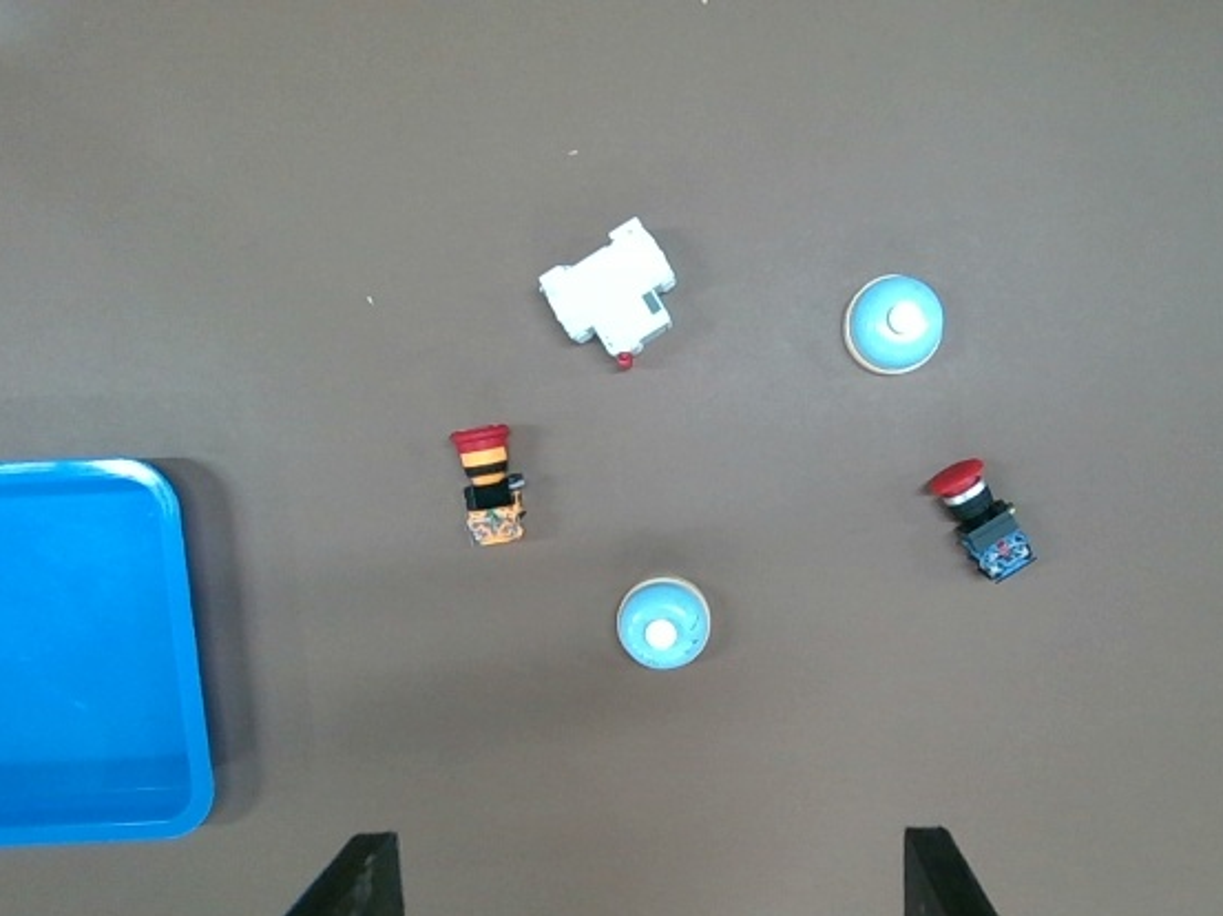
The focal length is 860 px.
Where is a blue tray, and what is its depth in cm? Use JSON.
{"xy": [100, 720], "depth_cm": 60.4}
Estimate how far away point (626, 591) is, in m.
0.594
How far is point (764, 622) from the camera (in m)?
0.596
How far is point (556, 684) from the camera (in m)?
0.602
